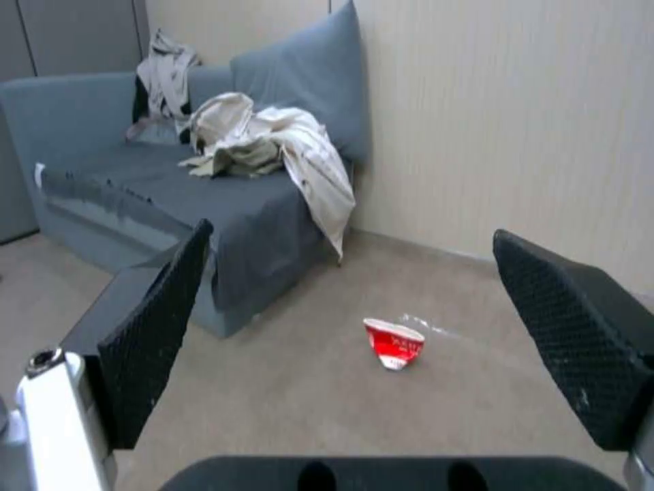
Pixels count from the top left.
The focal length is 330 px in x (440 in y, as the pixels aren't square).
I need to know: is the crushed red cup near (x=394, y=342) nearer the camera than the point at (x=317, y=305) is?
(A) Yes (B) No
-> (A)
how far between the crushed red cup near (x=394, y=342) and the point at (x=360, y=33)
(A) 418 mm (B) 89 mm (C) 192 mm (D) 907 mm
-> (D)
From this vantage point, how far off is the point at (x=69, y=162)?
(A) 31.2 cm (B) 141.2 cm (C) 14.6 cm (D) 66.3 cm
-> (B)
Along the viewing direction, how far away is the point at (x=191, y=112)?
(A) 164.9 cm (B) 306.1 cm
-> (A)
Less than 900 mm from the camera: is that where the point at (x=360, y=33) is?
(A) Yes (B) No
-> (B)
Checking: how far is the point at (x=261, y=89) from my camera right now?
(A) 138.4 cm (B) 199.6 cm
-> (A)
